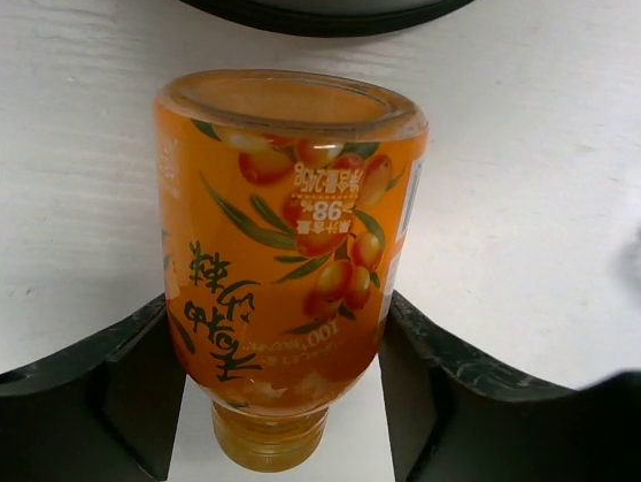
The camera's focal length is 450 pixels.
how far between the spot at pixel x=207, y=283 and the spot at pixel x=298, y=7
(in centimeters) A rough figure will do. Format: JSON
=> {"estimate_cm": 9}
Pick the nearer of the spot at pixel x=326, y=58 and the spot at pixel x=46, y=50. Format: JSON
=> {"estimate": "spot at pixel x=46, y=50"}
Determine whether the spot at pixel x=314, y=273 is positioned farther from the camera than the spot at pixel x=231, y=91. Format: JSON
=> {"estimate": false}
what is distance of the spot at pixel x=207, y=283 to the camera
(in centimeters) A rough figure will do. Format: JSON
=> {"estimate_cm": 10}
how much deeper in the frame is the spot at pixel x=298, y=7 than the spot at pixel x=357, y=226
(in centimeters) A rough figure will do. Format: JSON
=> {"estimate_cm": 4}
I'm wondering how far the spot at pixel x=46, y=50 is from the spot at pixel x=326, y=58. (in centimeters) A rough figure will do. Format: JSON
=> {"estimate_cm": 9}
